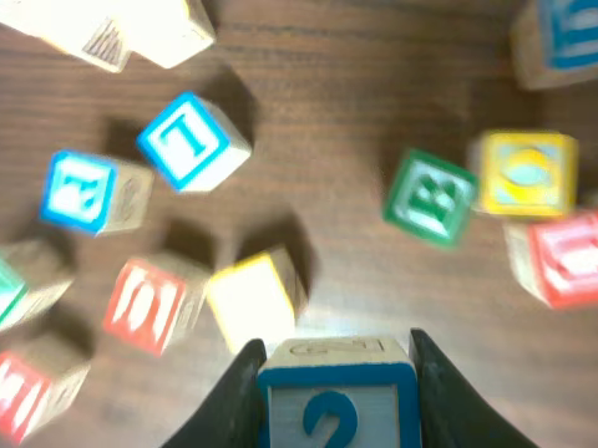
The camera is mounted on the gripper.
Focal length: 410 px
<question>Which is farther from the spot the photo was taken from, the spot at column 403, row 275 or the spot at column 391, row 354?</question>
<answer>It would be the spot at column 403, row 275.</answer>
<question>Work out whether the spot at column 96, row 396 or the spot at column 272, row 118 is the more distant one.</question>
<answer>The farther one is the spot at column 96, row 396.</answer>
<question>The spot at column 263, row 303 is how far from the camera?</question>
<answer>Close to 16.9 cm.</answer>
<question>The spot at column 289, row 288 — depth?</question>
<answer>Its depth is about 17.4 cm.</answer>
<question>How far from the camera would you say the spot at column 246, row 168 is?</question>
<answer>19.8 cm, roughly.</answer>
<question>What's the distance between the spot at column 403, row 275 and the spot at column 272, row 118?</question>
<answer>It's about 9.7 cm.</answer>
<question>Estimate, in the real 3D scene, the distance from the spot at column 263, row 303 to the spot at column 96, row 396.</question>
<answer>Somewhere around 12.5 cm.</answer>
